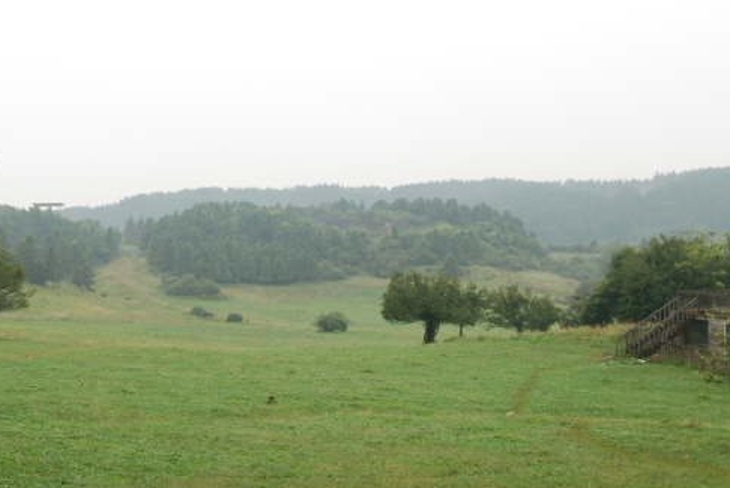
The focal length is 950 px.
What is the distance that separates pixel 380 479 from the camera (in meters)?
19.1

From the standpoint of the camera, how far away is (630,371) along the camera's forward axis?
47.4 meters

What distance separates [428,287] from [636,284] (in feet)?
50.9

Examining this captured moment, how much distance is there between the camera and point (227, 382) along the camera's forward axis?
36756 millimetres

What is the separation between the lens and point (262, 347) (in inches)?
2683

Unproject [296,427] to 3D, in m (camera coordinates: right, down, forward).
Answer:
(-1.94, 5.19, 26.40)

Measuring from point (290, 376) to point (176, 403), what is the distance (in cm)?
1124

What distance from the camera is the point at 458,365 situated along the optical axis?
161 feet

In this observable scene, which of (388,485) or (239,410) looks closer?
(388,485)

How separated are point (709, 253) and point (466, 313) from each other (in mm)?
18875

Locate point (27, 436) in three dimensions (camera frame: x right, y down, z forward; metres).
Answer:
(-7.94, 4.52, 21.40)

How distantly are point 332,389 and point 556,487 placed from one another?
1764cm

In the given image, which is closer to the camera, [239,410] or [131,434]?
[131,434]

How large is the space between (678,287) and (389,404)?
148 feet

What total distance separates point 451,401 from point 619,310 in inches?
1705

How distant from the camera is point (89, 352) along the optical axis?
48781 mm

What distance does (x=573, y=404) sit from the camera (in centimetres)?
3507

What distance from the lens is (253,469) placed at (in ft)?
63.8

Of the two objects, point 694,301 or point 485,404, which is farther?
point 694,301

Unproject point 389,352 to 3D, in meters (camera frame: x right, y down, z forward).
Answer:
(1.46, 6.73, 58.60)

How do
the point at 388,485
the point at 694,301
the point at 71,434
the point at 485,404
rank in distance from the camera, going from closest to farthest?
the point at 388,485, the point at 71,434, the point at 485,404, the point at 694,301

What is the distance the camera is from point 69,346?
52.6m

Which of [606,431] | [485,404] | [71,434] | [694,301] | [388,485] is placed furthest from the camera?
[694,301]
